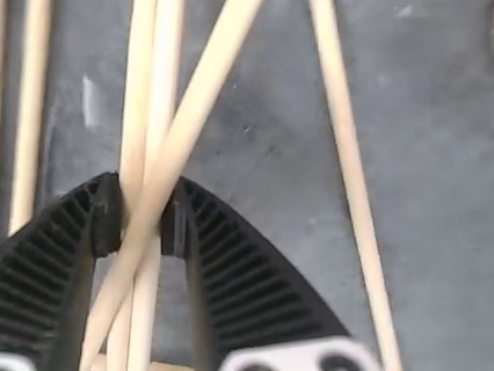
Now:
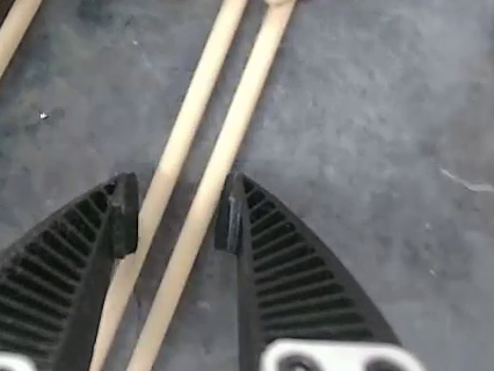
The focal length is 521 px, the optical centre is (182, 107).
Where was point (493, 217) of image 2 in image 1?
[292, 69]
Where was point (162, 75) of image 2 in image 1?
out of view
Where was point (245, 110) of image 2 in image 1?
[42, 20]
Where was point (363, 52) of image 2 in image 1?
out of view
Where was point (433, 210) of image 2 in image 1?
[237, 74]
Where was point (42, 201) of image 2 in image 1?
out of view
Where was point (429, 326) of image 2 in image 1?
[252, 171]
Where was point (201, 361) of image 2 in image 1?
hidden
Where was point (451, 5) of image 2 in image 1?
out of view
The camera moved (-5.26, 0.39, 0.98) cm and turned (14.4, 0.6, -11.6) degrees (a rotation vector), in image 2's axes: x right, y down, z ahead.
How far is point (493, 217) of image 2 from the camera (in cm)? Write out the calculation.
In image 1: (292, 69)
Lens distortion: small
With the camera's turn undone = (292, 69) rotated by (-14.4, -0.6, 11.6) degrees = (280, 223)
Disparity in x = 280 − 493 = -213 px
Pixels from centre = 280 − 182 = 98 px
Depth = (focal length × move right − pixels from centre × move ahead) / disparity = (521 × (-5.26) − 98 × 0.98) / (-213) = (-2740.46 − 96.04) / (-213) = -2836.5 / (-213) = 13.3 cm
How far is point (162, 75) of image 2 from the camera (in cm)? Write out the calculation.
In image 1: out of view, so can't triangulate
Estimated depth ≈ 13.5 cm
